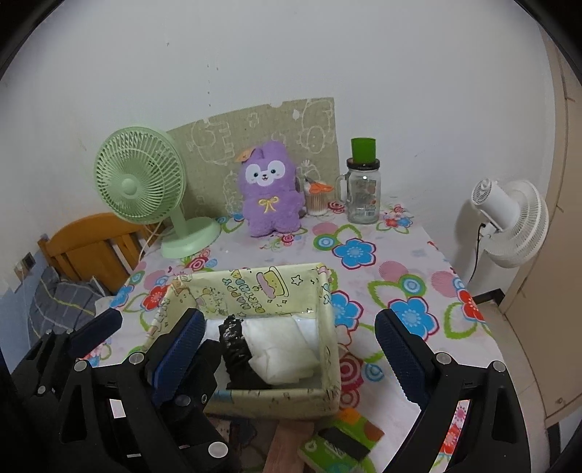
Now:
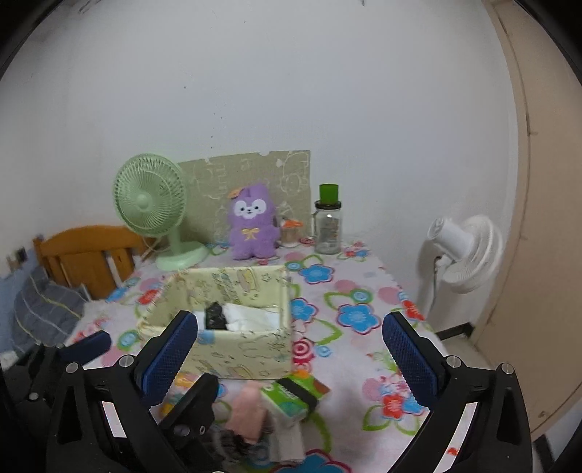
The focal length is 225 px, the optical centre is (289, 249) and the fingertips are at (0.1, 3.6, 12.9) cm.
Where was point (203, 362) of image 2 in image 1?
[225, 411]
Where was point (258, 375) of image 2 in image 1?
[296, 418]
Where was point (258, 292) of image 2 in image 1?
[287, 297]
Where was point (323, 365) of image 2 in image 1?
[374, 393]
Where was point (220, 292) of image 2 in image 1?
[236, 300]
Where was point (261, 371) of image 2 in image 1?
[299, 416]
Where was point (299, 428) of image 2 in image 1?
out of view
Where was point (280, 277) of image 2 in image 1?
[316, 278]
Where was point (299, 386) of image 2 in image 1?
[348, 437]
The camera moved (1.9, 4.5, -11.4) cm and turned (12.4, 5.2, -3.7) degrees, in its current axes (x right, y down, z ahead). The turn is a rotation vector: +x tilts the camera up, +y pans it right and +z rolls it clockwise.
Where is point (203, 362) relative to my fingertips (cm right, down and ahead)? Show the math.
Match in image 1: (225, 411)
Lens distortion: too large to triangulate
Estimated depth ≈ 24.3 cm
Right of the camera ≈ -10.9 cm
Down from the camera ≈ 14.3 cm
From the fingertips = (right, down, depth) − fingertips = (-10.9, 14.3, 24.3) − (0.1, 3.6, 12.9) = (-11.0, 10.7, 11.4) cm
Would the fingertips close on that exact spot? no
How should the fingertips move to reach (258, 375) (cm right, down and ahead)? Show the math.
Match in image 1: (296, 418)
Lens distortion: too large to triangulate
Estimated depth ≈ 25.3 cm
Right of the camera ≈ -3.9 cm
Down from the camera ≈ 16.1 cm
From the fingertips = (right, down, depth) − fingertips = (-3.9, 16.1, 25.3) − (0.1, 3.6, 12.9) = (-4.0, 12.5, 12.4) cm
Would the fingertips close on that exact spot? no
